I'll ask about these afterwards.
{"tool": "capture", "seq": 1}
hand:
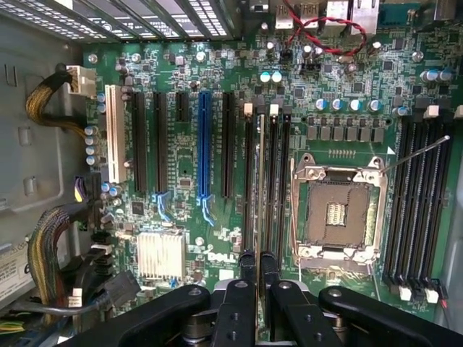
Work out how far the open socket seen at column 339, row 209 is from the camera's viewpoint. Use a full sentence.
The depth of the open socket seen at column 339, row 209 is 243 millimetres.
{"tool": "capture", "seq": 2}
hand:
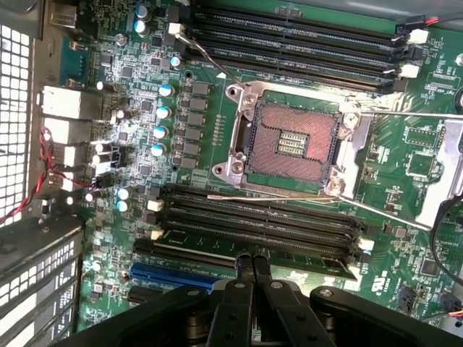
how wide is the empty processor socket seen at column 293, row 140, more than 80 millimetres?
no
